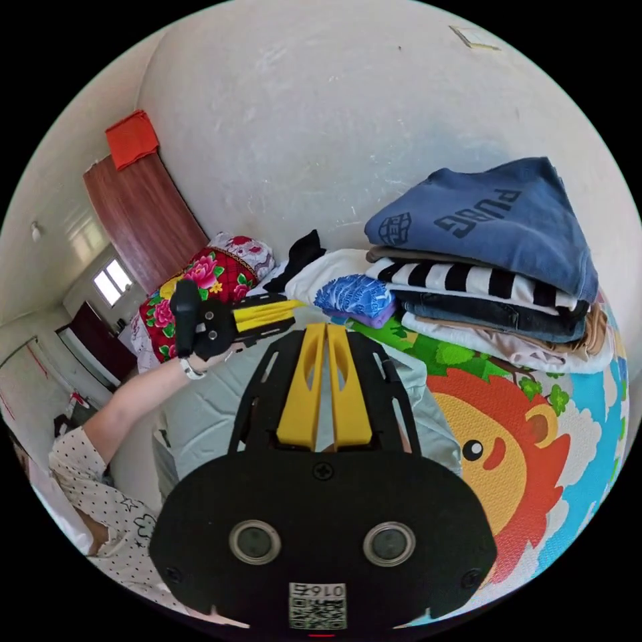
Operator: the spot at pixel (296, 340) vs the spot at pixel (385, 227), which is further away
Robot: spot at pixel (385, 227)
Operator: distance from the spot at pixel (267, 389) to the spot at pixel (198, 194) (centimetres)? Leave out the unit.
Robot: 174.3
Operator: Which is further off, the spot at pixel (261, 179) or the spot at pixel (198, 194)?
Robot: spot at pixel (198, 194)
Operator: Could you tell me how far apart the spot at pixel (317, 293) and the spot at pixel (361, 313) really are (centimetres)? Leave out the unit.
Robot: 16.8
